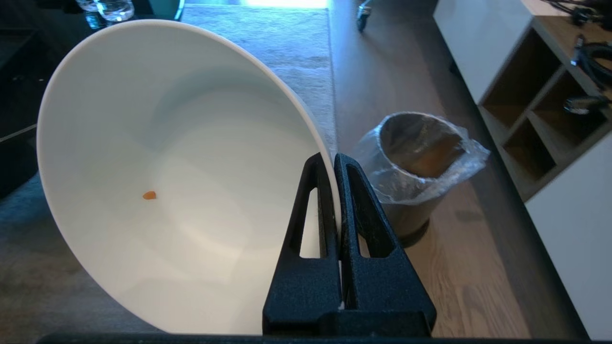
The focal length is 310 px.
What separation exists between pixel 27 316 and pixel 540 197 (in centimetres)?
125.7

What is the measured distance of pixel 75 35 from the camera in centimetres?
63.8

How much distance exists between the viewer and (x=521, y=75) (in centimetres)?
93.0

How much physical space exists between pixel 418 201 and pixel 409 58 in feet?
3.224

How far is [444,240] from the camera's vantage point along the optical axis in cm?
86.1

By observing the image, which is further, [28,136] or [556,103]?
[556,103]

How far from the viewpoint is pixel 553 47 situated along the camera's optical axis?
72.7 cm

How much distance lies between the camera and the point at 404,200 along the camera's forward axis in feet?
2.068

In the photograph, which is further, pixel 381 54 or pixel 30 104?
pixel 381 54

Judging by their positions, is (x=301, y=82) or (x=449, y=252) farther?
(x=301, y=82)

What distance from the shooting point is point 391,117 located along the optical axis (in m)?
0.740

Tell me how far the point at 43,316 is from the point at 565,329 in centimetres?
123.1

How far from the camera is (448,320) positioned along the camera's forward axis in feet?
2.413

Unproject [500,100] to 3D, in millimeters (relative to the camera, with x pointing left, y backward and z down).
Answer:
(-637, -1008, -235)

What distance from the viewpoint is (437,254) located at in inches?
32.90

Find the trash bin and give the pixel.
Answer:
(415, 167)

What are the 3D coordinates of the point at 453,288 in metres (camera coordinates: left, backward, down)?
(-0.376, -0.782, 0.300)

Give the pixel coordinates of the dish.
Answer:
[191,157]

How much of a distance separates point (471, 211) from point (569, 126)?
12.62 inches
